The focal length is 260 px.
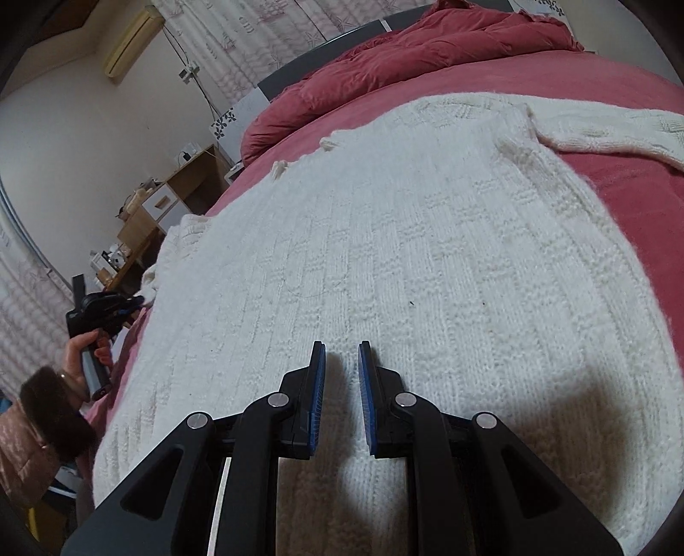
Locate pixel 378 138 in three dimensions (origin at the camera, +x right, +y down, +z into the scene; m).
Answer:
(0.040, -0.161, 0.255)

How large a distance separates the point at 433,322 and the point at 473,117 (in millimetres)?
196

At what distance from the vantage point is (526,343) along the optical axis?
82mm

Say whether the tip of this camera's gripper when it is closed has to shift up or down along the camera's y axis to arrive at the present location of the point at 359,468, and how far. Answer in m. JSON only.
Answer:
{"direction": "down", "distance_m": 0.034}

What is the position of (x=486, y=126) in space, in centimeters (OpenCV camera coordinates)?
(11.8, -13.0, 16.2)

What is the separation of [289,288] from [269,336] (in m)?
0.037

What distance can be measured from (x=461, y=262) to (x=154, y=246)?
174.0 centimetres

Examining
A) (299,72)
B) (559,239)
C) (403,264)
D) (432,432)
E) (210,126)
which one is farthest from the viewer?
(210,126)

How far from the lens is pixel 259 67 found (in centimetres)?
129.7

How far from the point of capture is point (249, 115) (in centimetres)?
152.9

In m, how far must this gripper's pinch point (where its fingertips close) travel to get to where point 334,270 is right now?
0.058

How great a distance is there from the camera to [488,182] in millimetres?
140

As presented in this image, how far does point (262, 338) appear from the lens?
0.517 ft

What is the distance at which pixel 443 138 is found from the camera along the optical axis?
189 millimetres

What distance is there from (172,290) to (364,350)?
32.0cm

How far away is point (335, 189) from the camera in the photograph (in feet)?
0.776

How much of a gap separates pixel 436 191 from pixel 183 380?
0.238 m

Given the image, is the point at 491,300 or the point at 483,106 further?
the point at 483,106

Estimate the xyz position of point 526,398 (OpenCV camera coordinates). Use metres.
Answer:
(0.065, 0.040, 0.070)

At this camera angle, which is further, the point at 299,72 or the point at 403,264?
the point at 299,72

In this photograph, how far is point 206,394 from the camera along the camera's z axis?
151mm

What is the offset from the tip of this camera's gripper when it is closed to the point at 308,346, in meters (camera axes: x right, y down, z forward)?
(-0.019, -0.005, 0.006)

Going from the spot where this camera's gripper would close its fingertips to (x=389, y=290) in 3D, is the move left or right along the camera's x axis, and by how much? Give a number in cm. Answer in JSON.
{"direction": "right", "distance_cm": 2.3}

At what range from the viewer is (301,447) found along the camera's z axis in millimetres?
62

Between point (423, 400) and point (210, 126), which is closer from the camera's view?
point (423, 400)

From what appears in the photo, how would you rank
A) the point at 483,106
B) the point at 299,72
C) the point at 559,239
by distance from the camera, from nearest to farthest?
the point at 559,239
the point at 483,106
the point at 299,72

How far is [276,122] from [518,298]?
1.123m
